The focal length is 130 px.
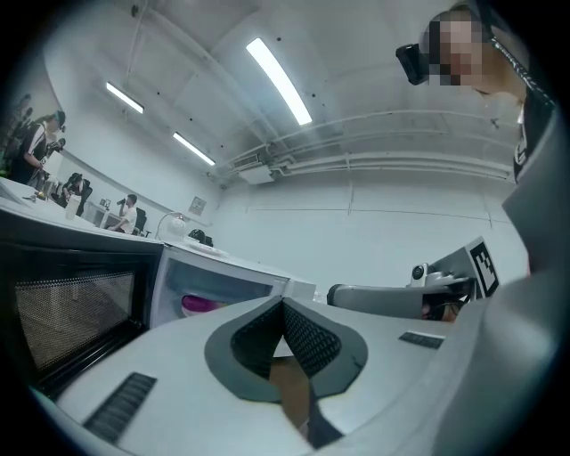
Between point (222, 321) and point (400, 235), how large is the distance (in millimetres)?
2227

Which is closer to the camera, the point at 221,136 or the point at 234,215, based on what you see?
the point at 221,136

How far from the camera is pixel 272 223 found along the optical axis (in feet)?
9.29

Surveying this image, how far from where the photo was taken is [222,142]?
293.1 centimetres

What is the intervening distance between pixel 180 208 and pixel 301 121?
4.01 meters

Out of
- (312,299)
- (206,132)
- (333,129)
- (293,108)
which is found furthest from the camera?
(206,132)

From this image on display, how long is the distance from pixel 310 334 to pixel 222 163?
410.2cm

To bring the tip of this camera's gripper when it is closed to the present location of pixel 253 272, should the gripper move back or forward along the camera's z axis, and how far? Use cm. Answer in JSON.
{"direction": "forward", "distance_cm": 22.3}

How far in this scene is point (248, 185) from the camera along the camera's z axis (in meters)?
3.92

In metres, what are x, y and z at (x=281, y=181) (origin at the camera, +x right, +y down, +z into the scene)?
(-0.091, -1.172, 3.228)

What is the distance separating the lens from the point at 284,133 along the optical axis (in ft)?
7.86

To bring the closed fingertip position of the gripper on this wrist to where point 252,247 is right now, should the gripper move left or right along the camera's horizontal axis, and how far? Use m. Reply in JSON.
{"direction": "left", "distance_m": 0.725}

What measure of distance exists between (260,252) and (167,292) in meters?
2.37

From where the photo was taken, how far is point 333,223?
216.0 centimetres

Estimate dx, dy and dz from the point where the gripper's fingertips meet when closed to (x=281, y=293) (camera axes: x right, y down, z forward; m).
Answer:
(-0.018, 0.132, 0.250)

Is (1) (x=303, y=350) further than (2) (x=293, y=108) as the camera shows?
No

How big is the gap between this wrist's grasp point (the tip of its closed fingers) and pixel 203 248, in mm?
317

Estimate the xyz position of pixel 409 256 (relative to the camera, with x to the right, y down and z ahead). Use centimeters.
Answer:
(164.2, 38.0, 139.9)

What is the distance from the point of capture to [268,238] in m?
2.72

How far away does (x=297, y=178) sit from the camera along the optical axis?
2988 mm

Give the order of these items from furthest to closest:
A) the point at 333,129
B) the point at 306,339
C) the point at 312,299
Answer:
1. the point at 333,129
2. the point at 312,299
3. the point at 306,339

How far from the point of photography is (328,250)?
202.6 cm

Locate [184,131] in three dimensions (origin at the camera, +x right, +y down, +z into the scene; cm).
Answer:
(-256.9, -248.2, 251.0)

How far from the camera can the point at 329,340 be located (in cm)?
5.4

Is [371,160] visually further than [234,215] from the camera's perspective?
No

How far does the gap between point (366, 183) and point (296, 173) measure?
1344mm

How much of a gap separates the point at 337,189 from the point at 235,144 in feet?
8.79
